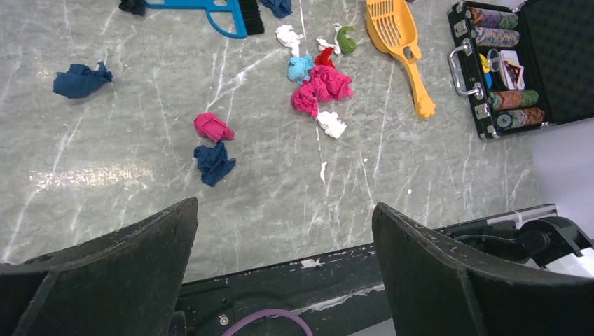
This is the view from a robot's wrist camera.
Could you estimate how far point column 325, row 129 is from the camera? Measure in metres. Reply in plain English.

Measured from the camera, point column 325, row 129 is 0.462 metres away.

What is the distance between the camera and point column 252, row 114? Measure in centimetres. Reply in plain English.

Seen from the camera, point column 252, row 114 lies at a depth of 42.5 centimetres.

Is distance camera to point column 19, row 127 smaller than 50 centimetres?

yep

